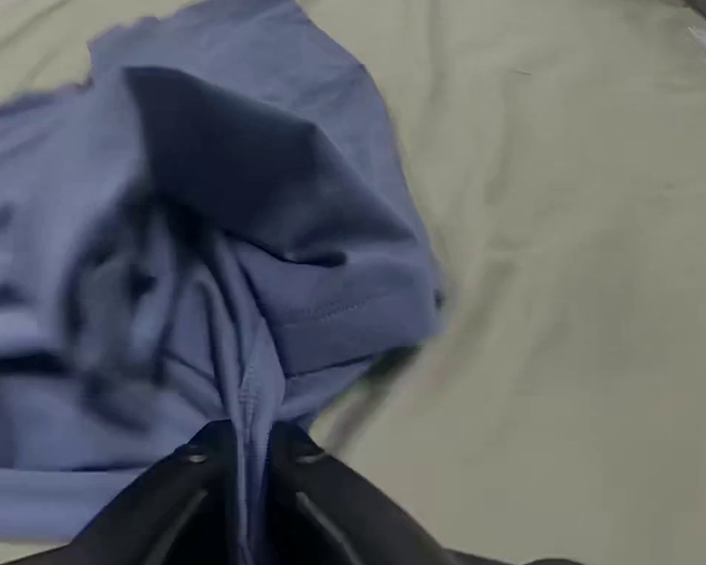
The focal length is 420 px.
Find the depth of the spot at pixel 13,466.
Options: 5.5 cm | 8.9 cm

8.9 cm

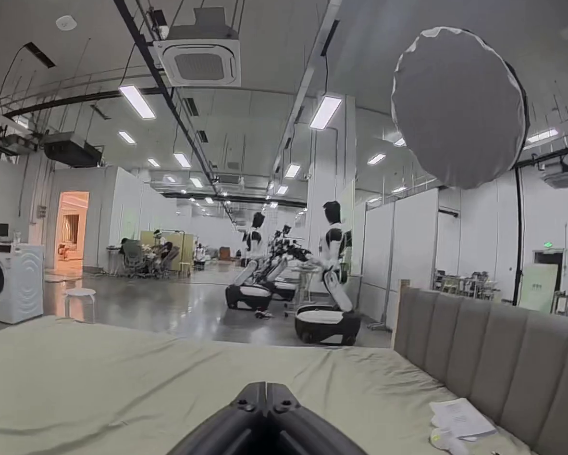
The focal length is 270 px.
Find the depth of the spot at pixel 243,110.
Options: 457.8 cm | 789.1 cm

789.1 cm

